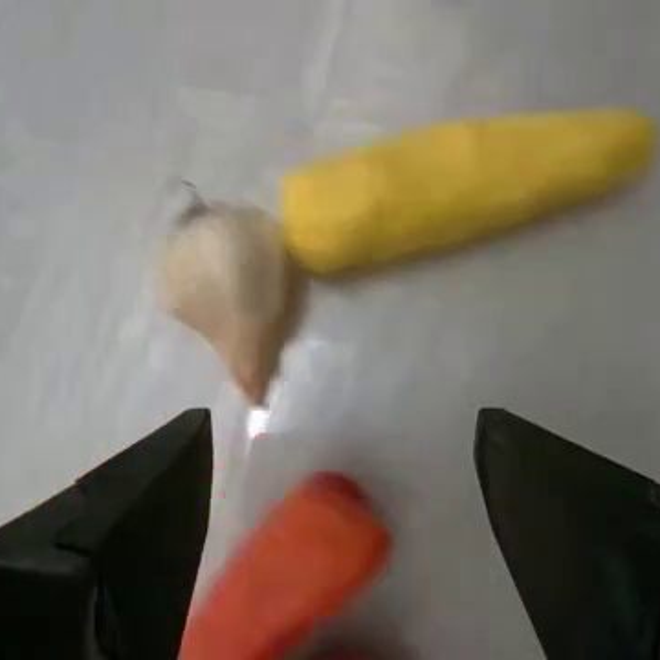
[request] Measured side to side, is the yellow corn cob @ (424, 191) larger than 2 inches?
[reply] Nope.
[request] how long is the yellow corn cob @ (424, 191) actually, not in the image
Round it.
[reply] 5 inches.
